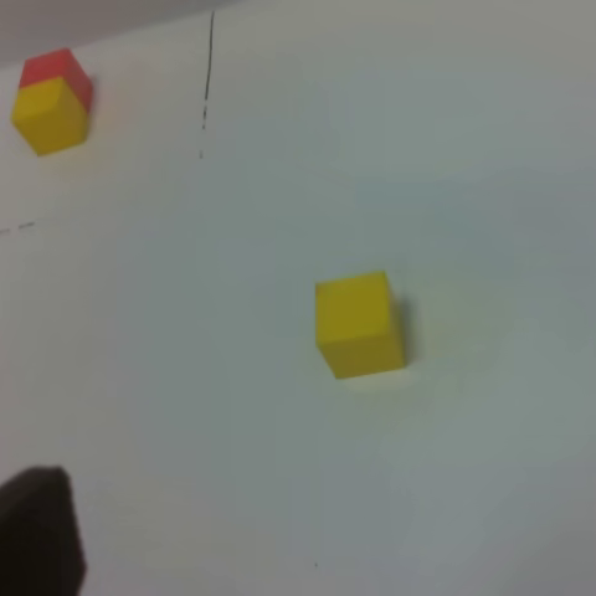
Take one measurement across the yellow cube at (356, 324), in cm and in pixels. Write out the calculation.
True size ~ 5.3 cm
Edge pixels: (347, 278), (366, 374)
Apparent size = sqrt((366 - 347)**2 + (374 - 278)**2) = 98 px
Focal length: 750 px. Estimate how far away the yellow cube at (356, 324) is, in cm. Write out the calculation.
Depth = focal length * true size / apparent size = 750 * 5.3 / 98 = 40.6 cm
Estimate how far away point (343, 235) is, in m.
0.47
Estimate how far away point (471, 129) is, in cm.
50.2
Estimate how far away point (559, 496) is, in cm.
34.1
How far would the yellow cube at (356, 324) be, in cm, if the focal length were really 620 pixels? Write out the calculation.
Depth = focal length * true size / apparent size = 620 * 5.3 / 98 = 33.5 cm
